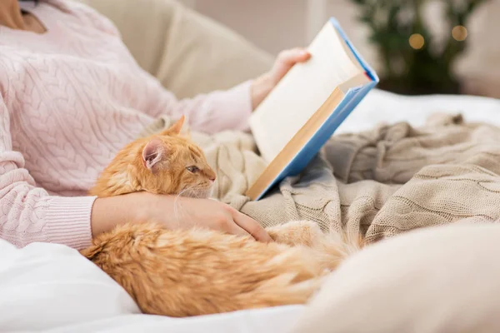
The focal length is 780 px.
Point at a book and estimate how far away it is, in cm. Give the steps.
Location: (309, 106)
Endpoints: (247, 196), (351, 42)
Apparent size = √((351 - 247)² + (196 - 42)²) = 186 px
True size ≈ 23.2 cm
Distance from the camera = focal length · true size / apparent size = 780 · 23.2 / 186 = 97.3 cm
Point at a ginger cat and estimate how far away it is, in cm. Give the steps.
Location: (203, 252)
Endpoints: (91, 192), (313, 290)
Apparent size = √((313 - 91)² + (290 - 192)²) = 243 px
True size ≈ 23.8 cm
Distance from the camera = focal length · true size / apparent size = 780 · 23.8 / 243 = 76.4 cm
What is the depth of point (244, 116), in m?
1.18
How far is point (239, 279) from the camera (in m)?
0.73
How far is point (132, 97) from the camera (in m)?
1.12
